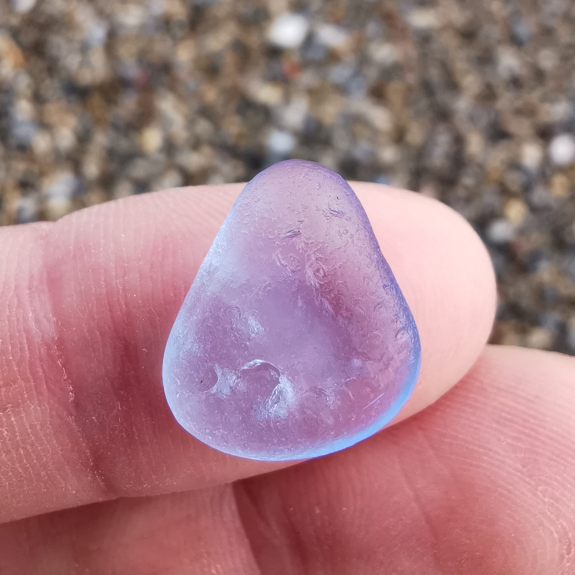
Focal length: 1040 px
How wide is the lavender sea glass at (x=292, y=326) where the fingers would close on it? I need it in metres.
About 0.015 meters.
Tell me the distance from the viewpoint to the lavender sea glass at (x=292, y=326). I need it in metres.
About 0.064 meters.
